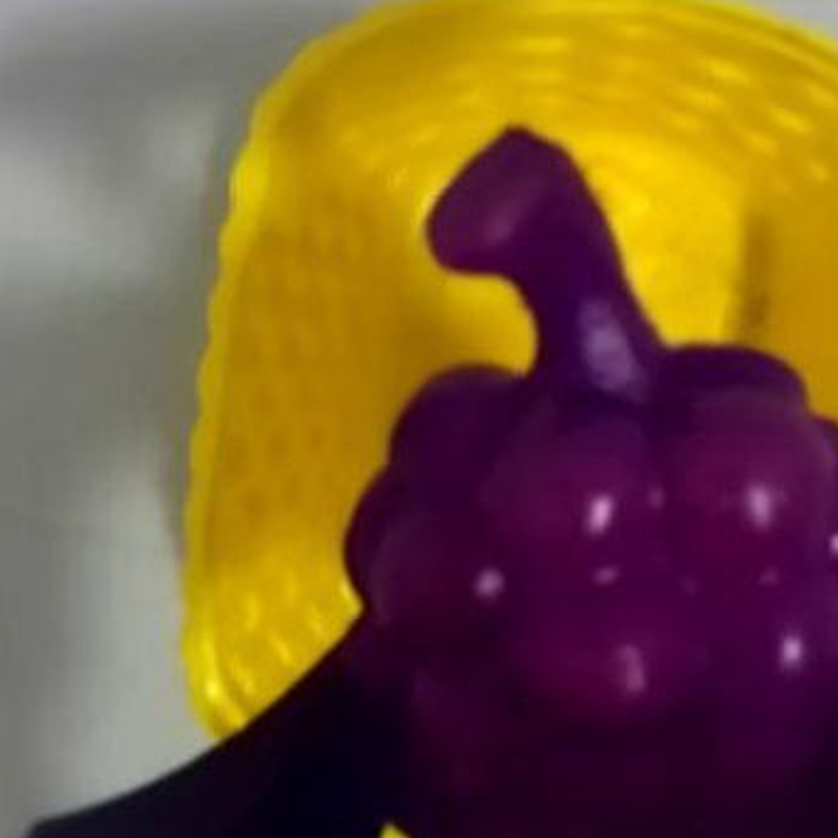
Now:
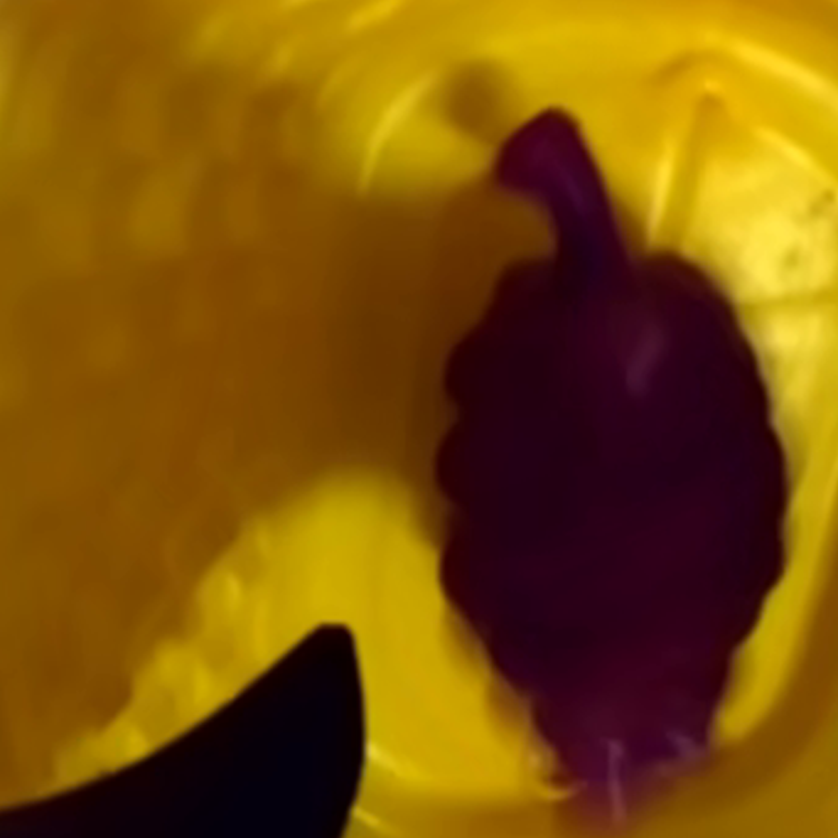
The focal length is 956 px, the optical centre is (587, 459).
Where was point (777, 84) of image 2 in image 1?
[644, 173]
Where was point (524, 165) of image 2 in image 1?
[503, 225]
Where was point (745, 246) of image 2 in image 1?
[633, 268]
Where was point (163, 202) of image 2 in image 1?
[321, 219]
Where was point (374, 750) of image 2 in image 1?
hidden
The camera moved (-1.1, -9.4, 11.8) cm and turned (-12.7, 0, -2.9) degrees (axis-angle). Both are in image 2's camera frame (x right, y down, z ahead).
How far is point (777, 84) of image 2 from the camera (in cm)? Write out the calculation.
Same point in image 1: (644, 173)
Lens distortion: too large to triangulate
Depth ≈ 17.6 cm
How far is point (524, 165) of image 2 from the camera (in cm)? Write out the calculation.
Same point in image 1: (503, 225)
Lens distortion: too large to triangulate
Depth ≈ 17.6 cm
